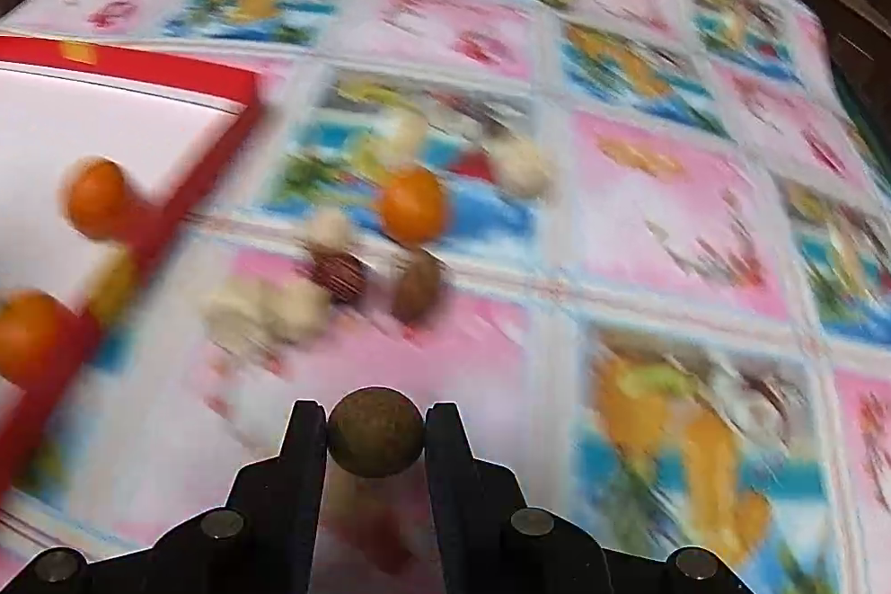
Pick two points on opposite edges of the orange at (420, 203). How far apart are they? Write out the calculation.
True size ≈ 2.7 cm
Endpoints: (379, 216), (444, 197)
Size in pixels = √((444 - 379)² + (216 - 197)²) = 68 px
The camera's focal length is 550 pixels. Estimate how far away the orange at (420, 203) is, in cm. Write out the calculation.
Distance from the camera = focal length × true size / size in pixels = 550 × 2.7 / 68 = 21.8 cm
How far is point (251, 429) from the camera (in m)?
0.177
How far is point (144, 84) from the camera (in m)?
0.286
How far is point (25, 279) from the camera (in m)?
0.203
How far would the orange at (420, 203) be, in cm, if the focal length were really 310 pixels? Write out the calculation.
Distance from the camera = focal length × true size / size in pixels = 310 × 2.7 / 68 = 12.3 cm
